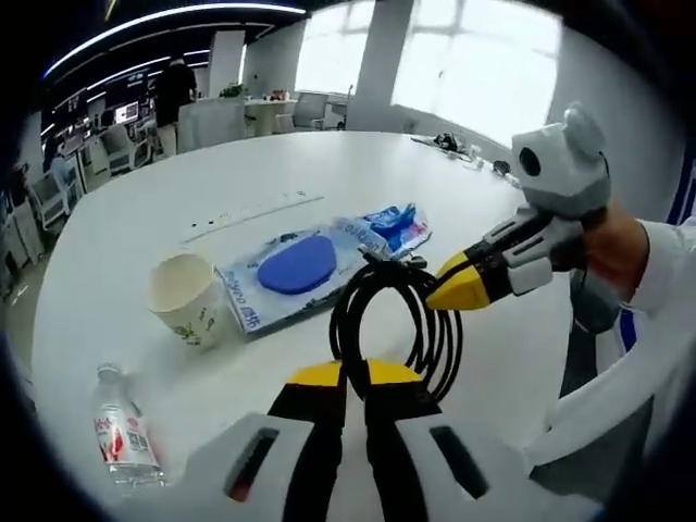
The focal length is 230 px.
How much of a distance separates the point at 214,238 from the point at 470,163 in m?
1.304

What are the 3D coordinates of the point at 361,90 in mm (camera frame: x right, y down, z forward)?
(87, -2232, 2452)

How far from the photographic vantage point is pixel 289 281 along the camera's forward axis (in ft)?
0.869

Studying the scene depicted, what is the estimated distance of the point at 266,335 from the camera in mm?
222

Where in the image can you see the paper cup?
[185, 298]

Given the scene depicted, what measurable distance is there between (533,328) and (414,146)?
1.096 metres

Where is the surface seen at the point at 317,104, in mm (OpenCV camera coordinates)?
(-486, -1966, 2426)

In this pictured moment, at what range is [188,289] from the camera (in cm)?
16.7

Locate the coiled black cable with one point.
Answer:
(397, 326)

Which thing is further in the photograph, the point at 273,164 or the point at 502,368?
the point at 273,164

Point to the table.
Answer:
[141, 234]

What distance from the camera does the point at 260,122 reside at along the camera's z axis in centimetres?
292.1

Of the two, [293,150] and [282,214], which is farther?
[293,150]

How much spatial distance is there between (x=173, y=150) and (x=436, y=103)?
289.1cm

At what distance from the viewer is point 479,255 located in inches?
6.25

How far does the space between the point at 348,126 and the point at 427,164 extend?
2.537 metres

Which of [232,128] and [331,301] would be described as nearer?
[331,301]

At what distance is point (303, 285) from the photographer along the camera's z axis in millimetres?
263

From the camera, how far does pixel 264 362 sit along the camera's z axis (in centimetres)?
20.0

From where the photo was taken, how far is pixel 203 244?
0.993 feet
